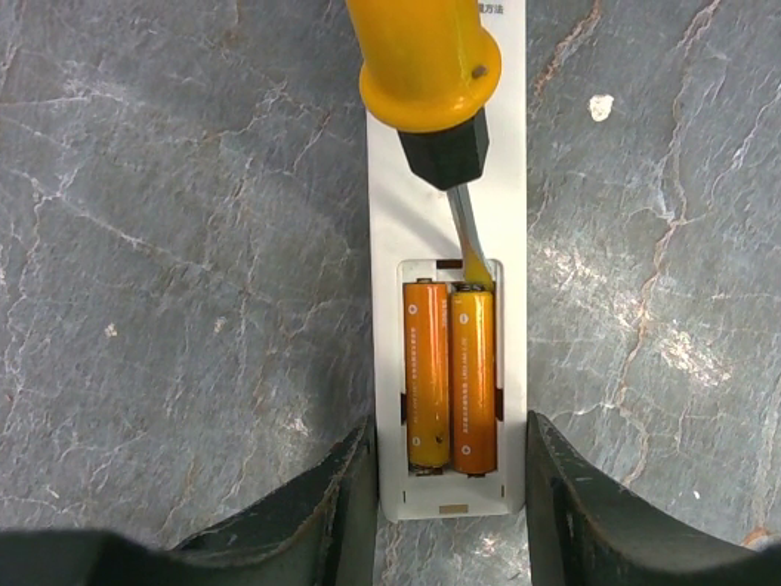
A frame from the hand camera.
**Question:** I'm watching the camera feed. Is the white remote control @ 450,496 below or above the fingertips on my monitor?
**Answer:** Below.

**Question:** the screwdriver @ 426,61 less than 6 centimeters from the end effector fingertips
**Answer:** Nope.

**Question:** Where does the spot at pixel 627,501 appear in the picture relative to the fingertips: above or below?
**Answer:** Below.

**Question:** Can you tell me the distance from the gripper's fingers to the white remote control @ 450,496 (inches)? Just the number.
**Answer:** 0.7

